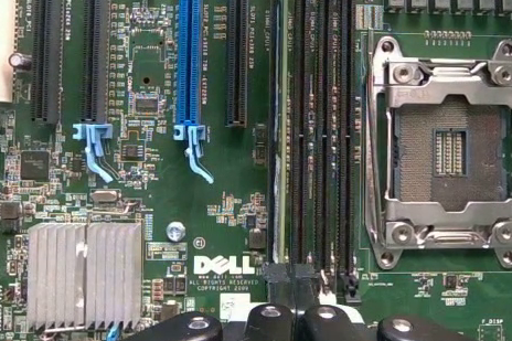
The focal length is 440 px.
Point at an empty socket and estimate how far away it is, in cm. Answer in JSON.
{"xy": [450, 145], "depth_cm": 19.5}
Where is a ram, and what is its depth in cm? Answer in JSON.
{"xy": [278, 99], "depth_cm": 19.2}
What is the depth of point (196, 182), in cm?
19.1
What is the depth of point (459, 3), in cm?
19.3
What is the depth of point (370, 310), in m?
0.193
